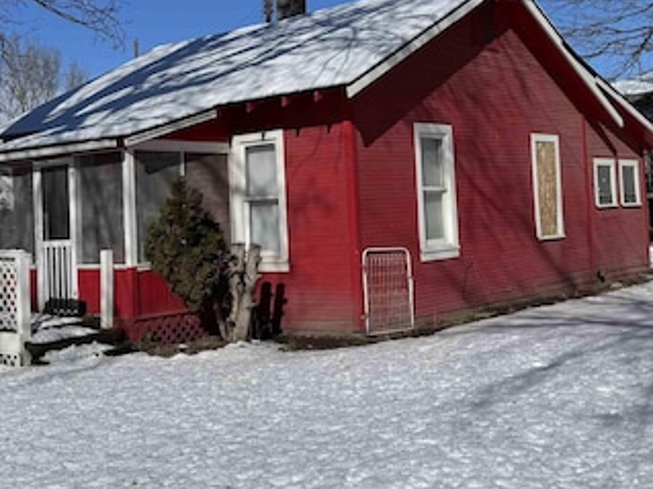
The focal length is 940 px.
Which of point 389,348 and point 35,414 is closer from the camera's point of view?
point 35,414

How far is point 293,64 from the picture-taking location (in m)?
13.2

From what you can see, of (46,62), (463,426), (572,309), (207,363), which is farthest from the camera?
(46,62)

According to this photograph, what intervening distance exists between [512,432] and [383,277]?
18.6ft

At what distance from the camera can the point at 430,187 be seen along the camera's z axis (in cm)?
1337

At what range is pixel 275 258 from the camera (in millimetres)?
12792

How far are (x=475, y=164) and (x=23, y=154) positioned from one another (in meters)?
6.61

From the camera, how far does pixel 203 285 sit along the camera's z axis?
1193 cm

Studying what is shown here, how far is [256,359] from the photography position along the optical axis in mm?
11110

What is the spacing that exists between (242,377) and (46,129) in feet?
24.2

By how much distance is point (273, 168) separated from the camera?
12.8 meters

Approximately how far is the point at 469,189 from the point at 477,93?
62.0 inches

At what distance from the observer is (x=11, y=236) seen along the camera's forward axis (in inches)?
593

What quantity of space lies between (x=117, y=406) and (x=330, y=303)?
3974 mm

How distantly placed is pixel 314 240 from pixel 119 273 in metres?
2.59

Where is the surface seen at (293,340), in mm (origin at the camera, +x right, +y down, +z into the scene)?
(-420, 1233, 12239)

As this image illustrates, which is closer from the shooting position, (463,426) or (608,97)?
(463,426)

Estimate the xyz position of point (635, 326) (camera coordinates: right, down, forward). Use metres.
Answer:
(3.64, 0.96, 11.07)

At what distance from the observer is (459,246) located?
1369 cm

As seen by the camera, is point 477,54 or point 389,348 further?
point 477,54

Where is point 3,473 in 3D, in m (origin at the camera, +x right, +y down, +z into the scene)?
(-2.28, 1.61, 6.77)

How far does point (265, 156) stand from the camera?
1292cm

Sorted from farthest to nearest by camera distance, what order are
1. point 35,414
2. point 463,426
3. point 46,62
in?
point 46,62 > point 35,414 > point 463,426
